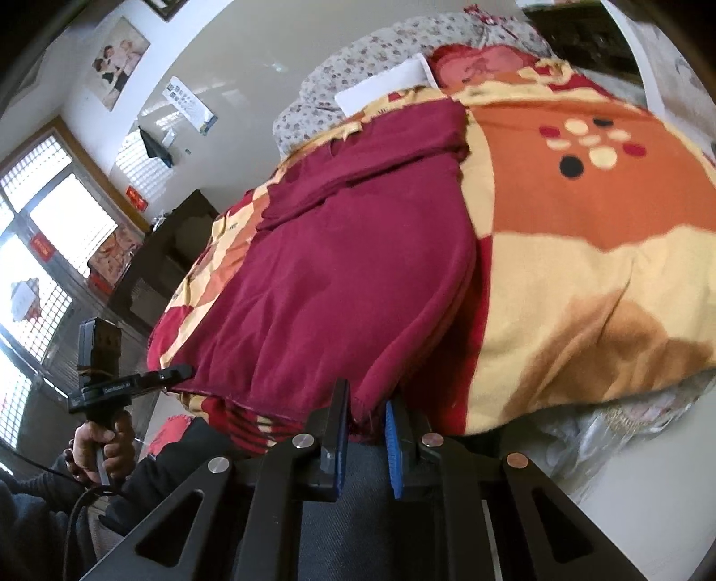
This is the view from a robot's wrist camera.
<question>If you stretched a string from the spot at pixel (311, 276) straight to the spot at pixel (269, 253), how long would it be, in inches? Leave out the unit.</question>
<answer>6.6</answer>
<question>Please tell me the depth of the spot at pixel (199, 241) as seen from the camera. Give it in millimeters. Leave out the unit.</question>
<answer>2040</answer>
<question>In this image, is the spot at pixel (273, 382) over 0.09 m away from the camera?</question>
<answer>Yes</answer>
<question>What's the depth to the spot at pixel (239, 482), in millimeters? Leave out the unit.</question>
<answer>62</answer>
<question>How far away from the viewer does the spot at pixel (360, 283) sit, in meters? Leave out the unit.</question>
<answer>0.188</answer>
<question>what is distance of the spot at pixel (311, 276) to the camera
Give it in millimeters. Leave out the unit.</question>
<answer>236</answer>
